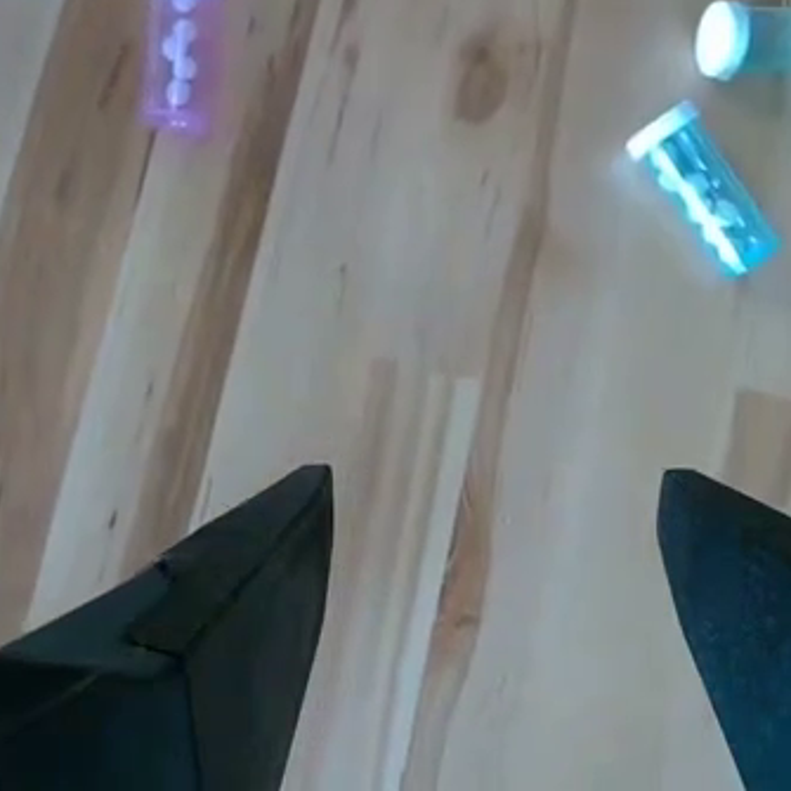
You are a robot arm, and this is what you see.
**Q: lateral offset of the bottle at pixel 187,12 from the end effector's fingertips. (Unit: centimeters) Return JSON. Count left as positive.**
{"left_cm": 10.2}

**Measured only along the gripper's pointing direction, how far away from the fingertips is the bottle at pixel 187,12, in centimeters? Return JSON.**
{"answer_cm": 20.4}

